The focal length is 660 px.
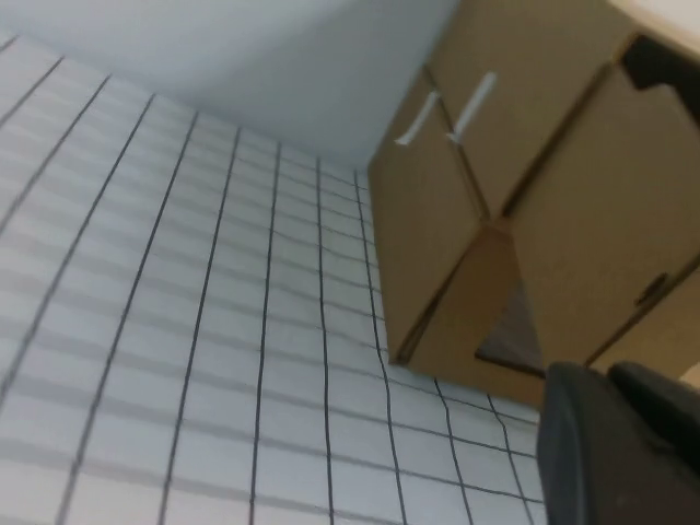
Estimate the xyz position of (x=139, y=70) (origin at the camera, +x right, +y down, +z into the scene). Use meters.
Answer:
(-0.206, -0.204, 0.677)

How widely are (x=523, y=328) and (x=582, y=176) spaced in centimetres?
15.1

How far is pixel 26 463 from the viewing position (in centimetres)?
33.6

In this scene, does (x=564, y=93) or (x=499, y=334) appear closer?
(x=564, y=93)

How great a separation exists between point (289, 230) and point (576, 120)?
0.284 m

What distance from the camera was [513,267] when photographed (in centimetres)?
44.9

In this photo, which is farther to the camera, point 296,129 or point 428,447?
point 296,129

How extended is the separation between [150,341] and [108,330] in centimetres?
2.6

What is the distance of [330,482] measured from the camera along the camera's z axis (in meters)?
0.399

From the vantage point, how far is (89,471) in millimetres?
345

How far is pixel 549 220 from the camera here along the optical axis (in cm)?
38.3

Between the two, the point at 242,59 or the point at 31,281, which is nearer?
the point at 31,281

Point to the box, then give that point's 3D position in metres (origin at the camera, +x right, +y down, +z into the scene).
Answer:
(547, 197), at (0.120, -0.044, 0.392)

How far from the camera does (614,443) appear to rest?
0.088 m

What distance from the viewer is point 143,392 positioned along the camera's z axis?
39.6 centimetres

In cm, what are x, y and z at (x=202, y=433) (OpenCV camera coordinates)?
(-8.2, 9.5, 39.0)

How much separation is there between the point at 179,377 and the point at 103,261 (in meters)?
0.110

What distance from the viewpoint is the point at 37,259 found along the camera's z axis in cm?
44.0
